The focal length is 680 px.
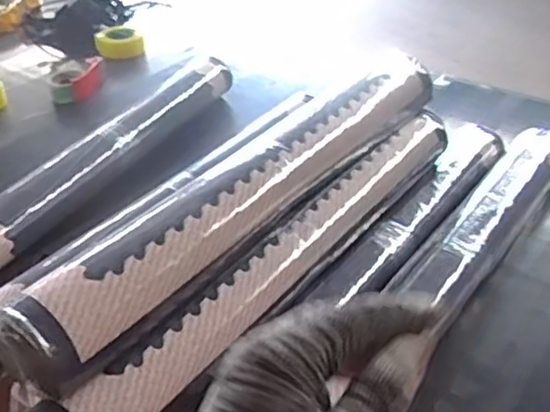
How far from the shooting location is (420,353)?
0.293 meters

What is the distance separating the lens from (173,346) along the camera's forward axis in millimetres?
728

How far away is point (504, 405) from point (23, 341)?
599mm

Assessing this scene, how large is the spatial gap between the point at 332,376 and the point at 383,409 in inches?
0.94

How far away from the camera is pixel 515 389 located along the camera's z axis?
912 mm

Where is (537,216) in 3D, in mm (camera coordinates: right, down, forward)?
(461, 19, 1216)

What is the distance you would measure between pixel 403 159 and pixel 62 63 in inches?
53.29

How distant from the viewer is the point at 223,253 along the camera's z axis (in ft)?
2.628

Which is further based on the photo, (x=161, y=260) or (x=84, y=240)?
(x=84, y=240)

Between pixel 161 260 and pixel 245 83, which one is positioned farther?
pixel 245 83

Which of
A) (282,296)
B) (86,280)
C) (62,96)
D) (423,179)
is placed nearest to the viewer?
(86,280)

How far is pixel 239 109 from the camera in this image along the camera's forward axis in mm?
1673

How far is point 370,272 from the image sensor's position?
0.961m

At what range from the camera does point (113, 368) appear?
26.80 inches

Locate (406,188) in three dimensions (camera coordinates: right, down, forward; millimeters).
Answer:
(204, -27, 1070)

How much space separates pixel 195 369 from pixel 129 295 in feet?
0.375

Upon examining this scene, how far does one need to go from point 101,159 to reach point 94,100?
549 mm

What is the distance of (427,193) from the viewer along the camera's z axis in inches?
43.47

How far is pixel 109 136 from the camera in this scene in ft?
4.273

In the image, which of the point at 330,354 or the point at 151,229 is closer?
the point at 330,354

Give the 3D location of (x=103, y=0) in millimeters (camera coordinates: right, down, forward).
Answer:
(-520, -624, 2053)

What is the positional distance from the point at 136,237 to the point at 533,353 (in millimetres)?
591

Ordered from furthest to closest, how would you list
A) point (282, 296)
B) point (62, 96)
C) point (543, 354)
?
point (62, 96)
point (543, 354)
point (282, 296)
